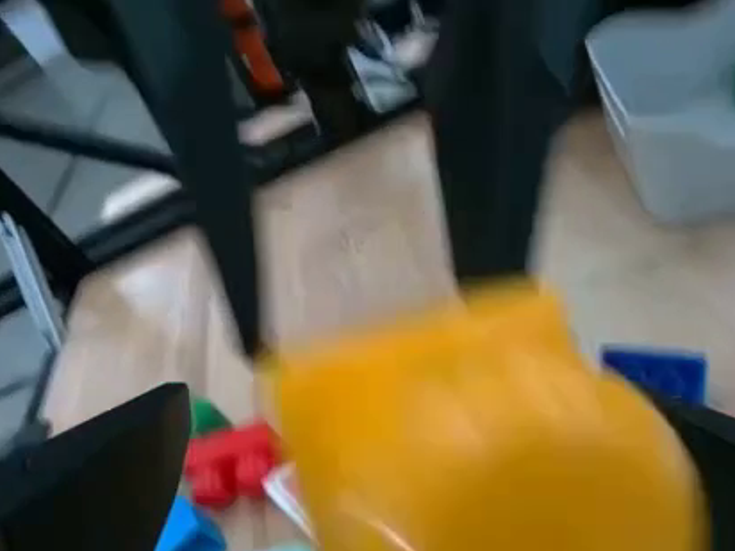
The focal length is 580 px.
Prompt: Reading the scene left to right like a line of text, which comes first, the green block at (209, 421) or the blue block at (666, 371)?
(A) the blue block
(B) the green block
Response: (B)

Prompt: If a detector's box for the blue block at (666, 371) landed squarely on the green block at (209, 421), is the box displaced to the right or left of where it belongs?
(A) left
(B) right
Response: (A)

